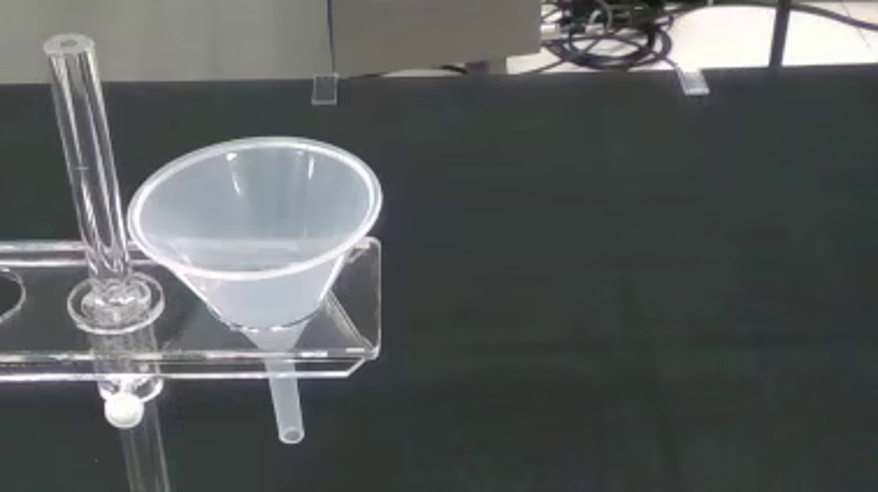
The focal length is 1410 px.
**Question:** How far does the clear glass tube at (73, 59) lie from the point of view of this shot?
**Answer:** 461 mm

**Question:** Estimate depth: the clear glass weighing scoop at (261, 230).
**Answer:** 529 mm

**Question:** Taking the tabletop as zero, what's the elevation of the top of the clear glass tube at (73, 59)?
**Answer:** 286 mm

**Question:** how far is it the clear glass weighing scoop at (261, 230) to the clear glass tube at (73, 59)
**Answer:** 98 mm

